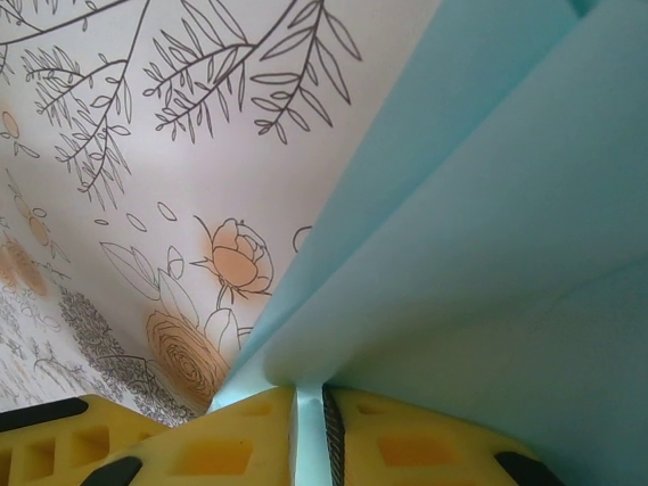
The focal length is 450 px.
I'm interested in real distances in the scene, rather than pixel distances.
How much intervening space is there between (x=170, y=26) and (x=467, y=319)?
6.5cm

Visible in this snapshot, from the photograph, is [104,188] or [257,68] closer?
[257,68]

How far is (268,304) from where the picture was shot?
0.091 metres

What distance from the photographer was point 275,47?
0.203 ft

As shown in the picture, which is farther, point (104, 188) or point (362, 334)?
point (104, 188)

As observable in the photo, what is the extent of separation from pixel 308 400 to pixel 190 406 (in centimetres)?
6.8

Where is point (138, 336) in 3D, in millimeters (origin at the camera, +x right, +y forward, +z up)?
(-61, 144, -30)

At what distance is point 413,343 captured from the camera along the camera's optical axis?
2.74 inches

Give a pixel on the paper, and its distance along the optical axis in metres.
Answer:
(514, 225), 0.052 metres

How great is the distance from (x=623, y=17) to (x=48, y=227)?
16.2cm

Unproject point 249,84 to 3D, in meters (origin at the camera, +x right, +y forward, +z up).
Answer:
(-0.011, 0.068, 0.024)

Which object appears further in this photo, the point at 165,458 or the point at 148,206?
the point at 148,206

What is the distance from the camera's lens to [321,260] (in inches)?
2.97

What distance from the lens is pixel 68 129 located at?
0.107m

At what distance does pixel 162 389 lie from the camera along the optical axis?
153 mm

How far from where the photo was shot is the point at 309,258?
3.06 inches

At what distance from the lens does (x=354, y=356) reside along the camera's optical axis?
78mm

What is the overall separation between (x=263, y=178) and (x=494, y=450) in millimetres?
55
